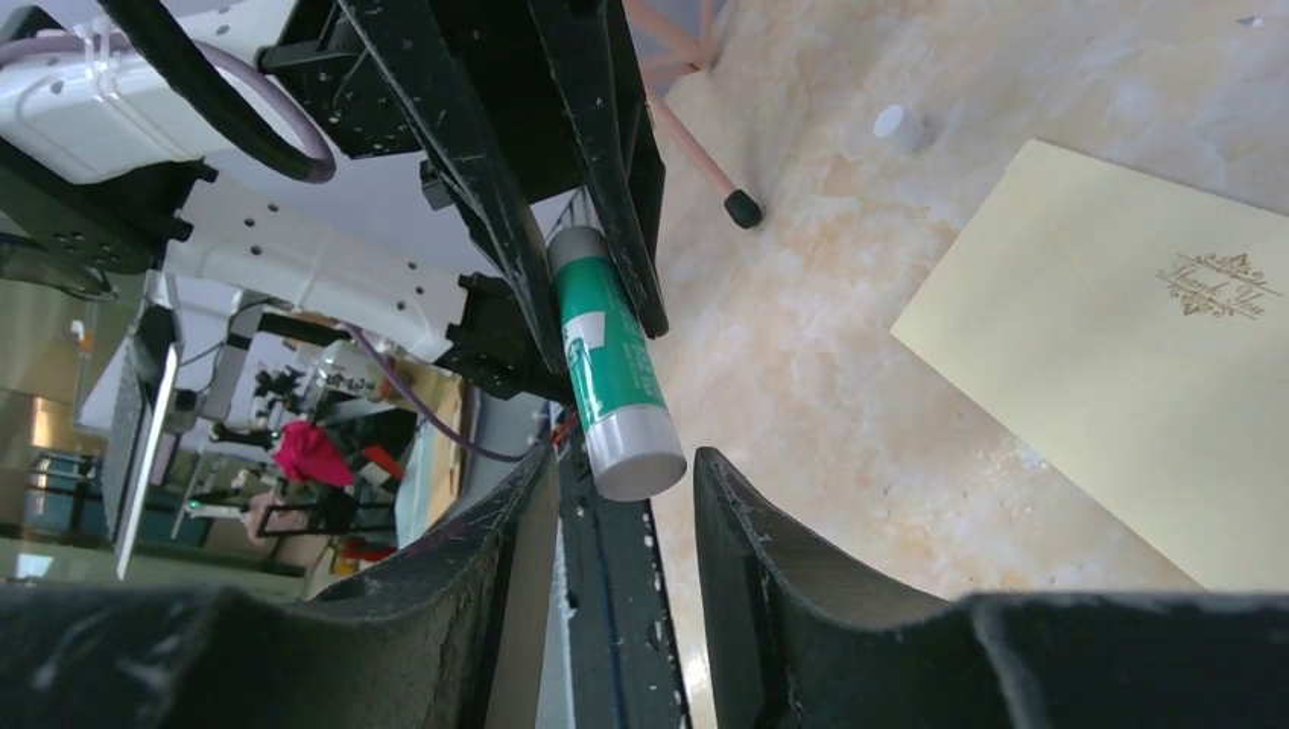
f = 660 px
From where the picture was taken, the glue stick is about 5.2 inches away.
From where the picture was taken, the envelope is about 10.1 inches away.
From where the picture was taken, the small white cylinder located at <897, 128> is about 14.0 inches away.
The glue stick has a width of 0.7 inches.
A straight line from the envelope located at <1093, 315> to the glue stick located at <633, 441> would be 8.8 inches long.
